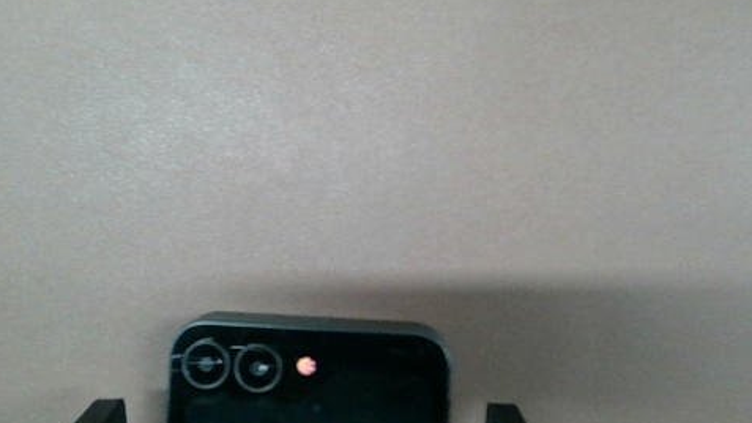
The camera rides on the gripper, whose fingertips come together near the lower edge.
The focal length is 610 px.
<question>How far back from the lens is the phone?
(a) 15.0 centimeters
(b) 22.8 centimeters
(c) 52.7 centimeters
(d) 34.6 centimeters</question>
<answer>a</answer>
